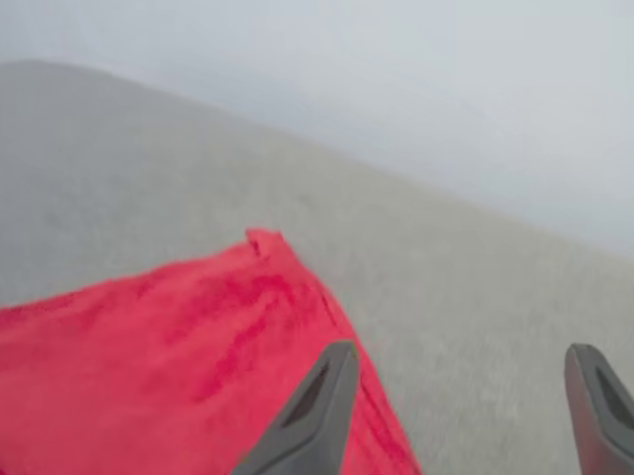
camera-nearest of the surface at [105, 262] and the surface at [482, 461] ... surface at [482, 461]
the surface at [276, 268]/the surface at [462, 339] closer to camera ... surface at [462, 339]
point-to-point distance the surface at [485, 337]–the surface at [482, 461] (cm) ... 6.3
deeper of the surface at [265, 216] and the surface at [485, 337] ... surface at [265, 216]
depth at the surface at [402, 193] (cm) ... 33.3
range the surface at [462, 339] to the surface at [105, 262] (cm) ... 19.9
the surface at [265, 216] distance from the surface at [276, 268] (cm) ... 4.8
